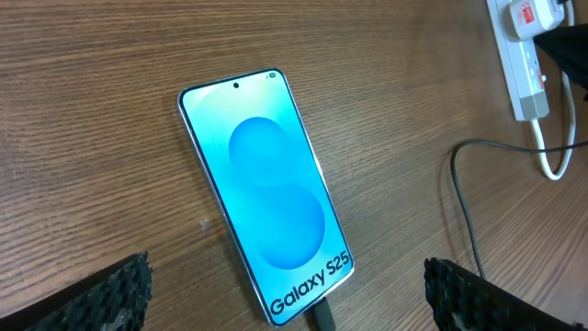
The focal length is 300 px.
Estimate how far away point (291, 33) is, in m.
0.209
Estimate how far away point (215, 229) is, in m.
0.166
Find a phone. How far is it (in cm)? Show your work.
Location: (240, 113)
Edge pixels: (226, 78), (315, 301)
Size in pixels = √((315 − 226)² + (301 − 78)²) = 240 px
Real size ≈ 14.5 cm
Depth = focal length × real size / size in pixels = 300 × 14.5 / 240 = 18.1 cm
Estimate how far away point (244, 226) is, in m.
0.168
